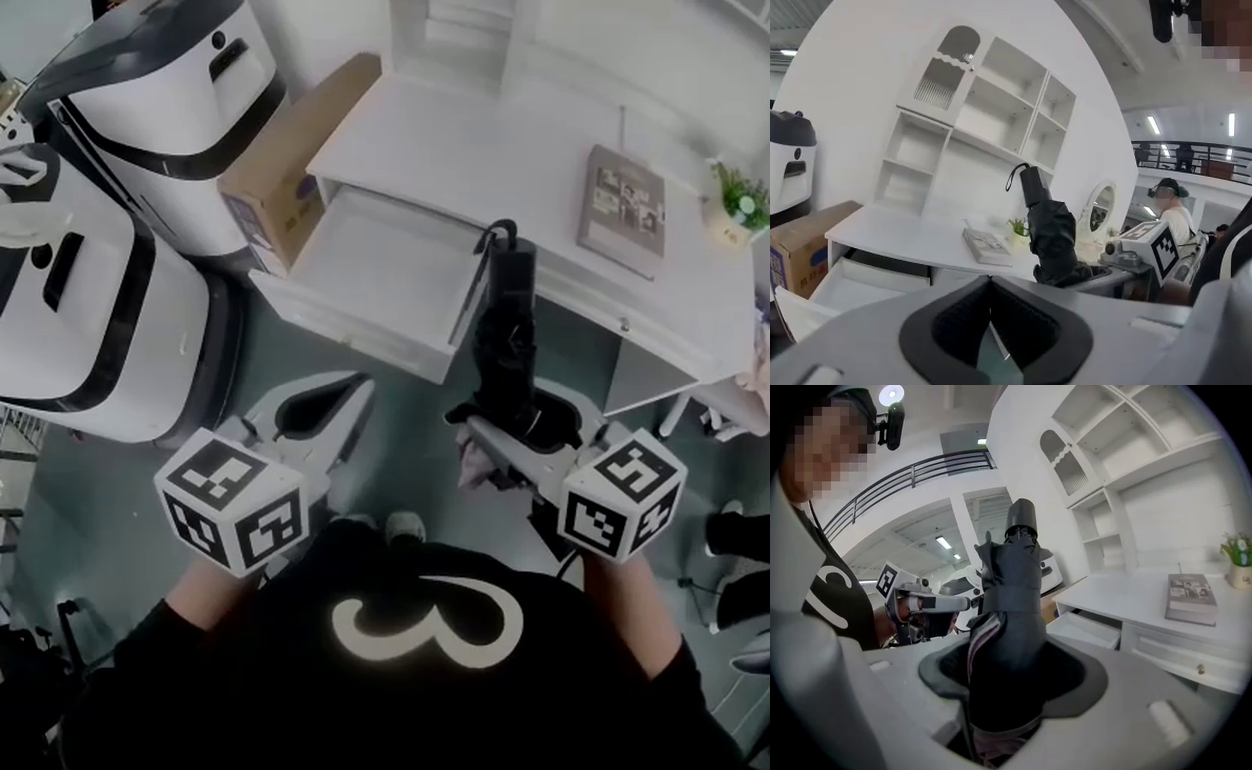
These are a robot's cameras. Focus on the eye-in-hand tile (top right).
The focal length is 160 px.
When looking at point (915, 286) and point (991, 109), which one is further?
point (991, 109)

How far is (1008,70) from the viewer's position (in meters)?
1.054

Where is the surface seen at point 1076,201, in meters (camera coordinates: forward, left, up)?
(1.651, -0.701, -0.091)

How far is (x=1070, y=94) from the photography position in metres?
1.106

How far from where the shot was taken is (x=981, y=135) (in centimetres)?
107.1

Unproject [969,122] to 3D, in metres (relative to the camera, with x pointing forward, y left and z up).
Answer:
(1.017, 0.276, 0.485)

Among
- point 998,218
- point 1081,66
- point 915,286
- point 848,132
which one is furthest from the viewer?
point 1081,66

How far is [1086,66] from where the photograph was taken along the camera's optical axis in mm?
1461

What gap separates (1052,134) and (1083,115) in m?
0.613

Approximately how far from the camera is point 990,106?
3.482 feet

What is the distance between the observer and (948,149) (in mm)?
985

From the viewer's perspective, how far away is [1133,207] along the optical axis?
311.1cm

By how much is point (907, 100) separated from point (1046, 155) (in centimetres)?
97.5

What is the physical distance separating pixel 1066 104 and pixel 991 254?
122.6cm

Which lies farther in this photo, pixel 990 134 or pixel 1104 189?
pixel 1104 189

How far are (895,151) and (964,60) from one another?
66.5 cm

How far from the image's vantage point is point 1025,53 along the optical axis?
856mm

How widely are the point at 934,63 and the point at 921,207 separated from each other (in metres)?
0.865

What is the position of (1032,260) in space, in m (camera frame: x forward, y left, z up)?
(0.862, -0.129, -0.386)

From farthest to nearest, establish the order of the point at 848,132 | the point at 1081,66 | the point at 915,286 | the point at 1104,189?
the point at 1104,189
the point at 1081,66
the point at 848,132
the point at 915,286

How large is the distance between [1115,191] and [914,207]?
224.5cm

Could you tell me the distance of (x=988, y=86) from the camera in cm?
84.7
